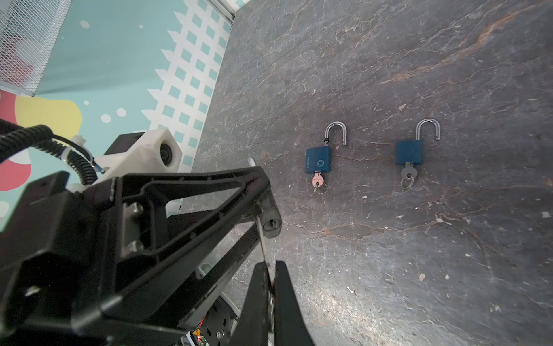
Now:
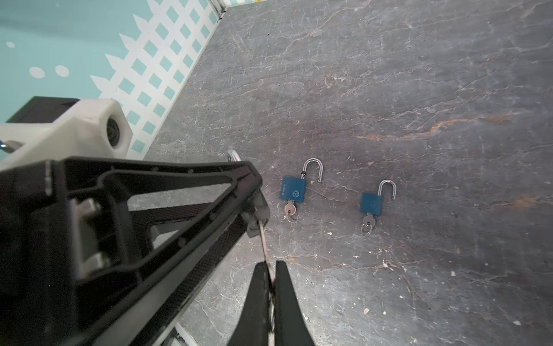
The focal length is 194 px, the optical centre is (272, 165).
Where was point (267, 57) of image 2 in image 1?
[275, 40]
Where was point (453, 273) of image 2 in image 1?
[545, 214]
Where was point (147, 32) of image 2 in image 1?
[174, 60]
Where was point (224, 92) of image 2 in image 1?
[244, 88]
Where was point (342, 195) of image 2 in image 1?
[373, 152]
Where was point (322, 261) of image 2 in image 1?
[360, 229]
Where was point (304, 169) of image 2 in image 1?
[326, 136]
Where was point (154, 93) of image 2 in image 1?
[191, 111]
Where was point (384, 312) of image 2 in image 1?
[447, 276]
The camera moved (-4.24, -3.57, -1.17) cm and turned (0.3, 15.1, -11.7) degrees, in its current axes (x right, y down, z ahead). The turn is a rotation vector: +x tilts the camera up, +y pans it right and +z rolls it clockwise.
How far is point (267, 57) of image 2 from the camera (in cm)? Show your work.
Match in image 1: (275, 40)
Lens distortion: small, but non-square pixels can throw off triangulation
Depth ≈ 45.9 cm
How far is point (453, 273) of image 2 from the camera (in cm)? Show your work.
Match in image 1: (545, 214)
Lens distortion: small, but non-square pixels can throw off triangulation
Depth ≈ 21.1 cm
